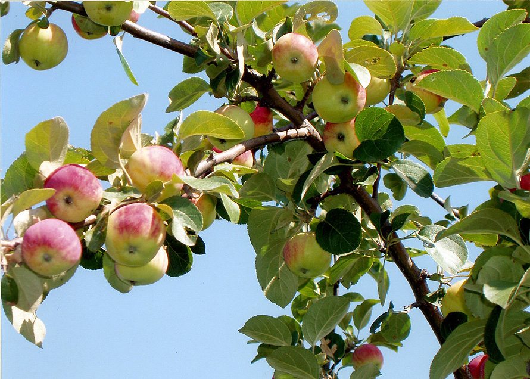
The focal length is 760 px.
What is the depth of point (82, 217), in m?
0.763
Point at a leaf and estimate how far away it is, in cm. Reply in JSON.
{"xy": [323, 317], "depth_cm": 101.6}
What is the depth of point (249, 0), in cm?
91.9
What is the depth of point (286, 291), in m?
0.991
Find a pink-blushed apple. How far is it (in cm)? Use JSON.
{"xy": [134, 234], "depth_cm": 74.5}
